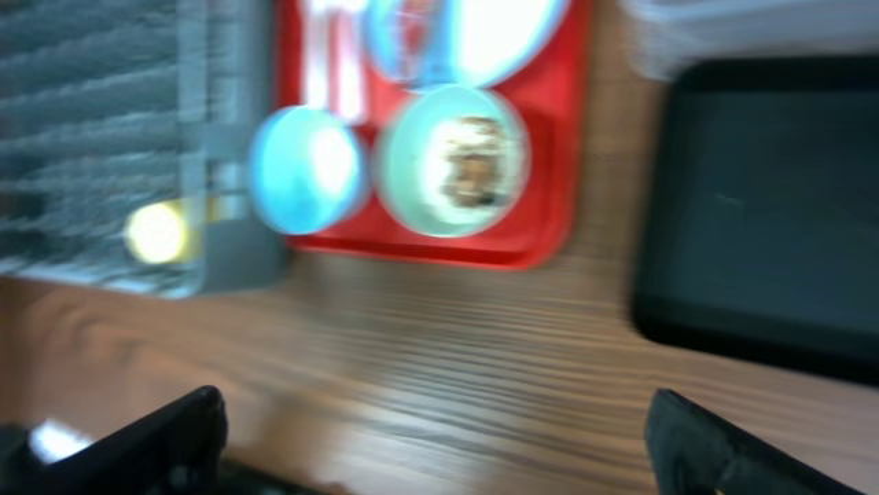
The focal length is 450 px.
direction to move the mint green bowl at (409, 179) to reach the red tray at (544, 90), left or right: right
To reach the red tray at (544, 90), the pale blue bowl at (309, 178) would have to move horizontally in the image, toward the right.
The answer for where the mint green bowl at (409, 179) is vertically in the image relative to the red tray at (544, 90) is down.
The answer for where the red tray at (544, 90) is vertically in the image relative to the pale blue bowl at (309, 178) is up.
